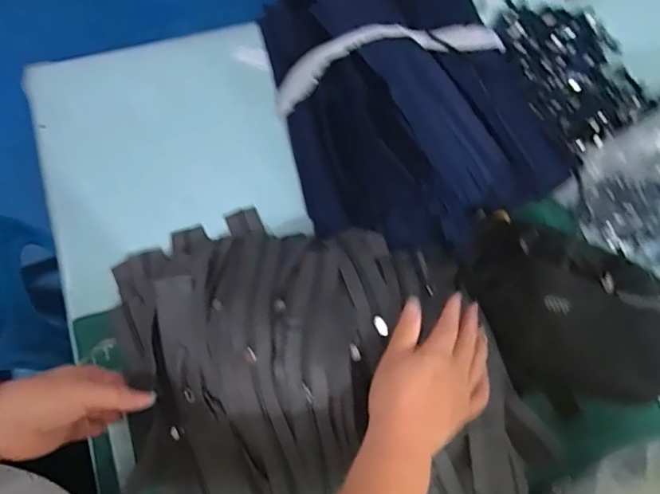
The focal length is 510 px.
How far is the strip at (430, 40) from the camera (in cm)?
60.9
